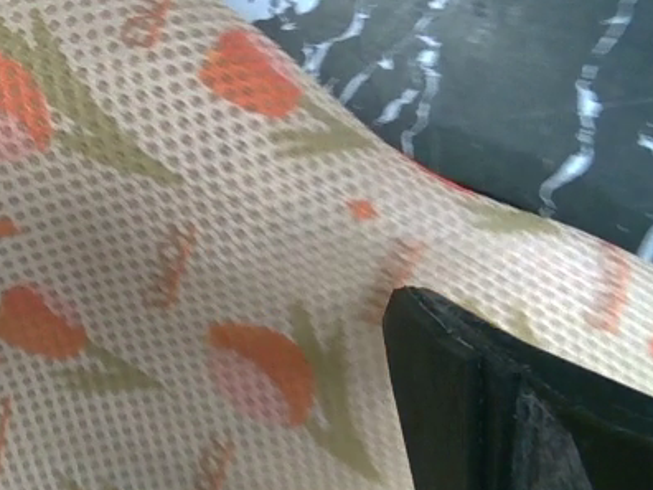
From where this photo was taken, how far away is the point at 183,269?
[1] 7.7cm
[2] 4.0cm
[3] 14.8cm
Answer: 3
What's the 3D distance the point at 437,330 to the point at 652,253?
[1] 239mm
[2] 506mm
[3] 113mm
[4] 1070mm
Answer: 3
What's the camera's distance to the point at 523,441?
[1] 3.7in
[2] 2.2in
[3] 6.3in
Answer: 1
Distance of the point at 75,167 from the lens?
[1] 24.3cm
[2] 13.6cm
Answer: 2
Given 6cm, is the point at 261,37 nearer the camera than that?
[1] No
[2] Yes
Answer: 1
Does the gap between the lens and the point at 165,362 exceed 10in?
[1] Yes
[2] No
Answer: 2
